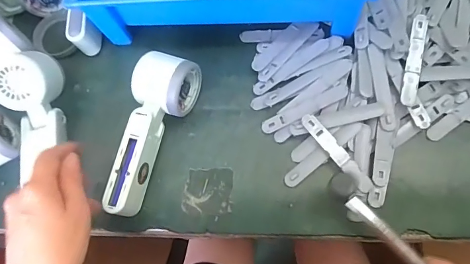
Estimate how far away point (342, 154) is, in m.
0.38
